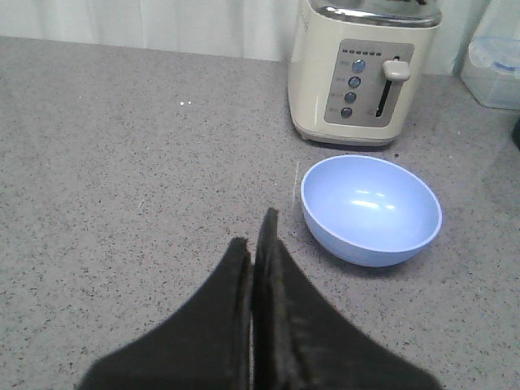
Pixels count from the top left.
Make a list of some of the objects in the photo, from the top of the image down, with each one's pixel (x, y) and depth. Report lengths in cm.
cream toaster: [356, 67], 44.4 cm
clear plastic container: [491, 70], 61.6 cm
blue bowl: [364, 210], 42.8 cm

